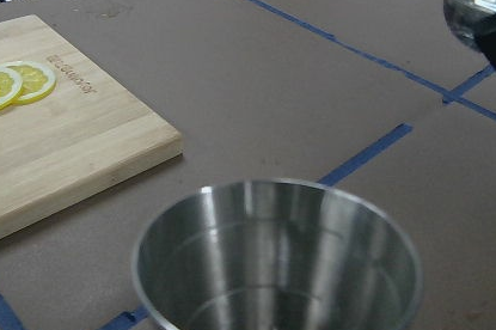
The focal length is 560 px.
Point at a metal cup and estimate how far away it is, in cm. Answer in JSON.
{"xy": [281, 281], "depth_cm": 18.4}
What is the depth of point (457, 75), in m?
0.525
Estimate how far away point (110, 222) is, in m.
0.345
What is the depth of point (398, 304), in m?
0.149
